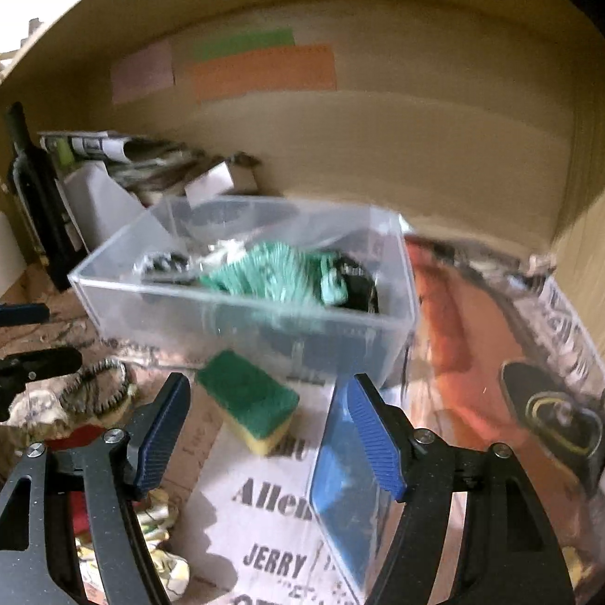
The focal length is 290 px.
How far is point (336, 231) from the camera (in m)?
0.29
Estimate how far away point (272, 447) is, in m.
0.16
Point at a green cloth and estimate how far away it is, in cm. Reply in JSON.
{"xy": [273, 272], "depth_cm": 18.9}
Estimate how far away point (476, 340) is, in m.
0.21
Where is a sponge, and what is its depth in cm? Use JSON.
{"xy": [258, 406], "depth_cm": 15.3}
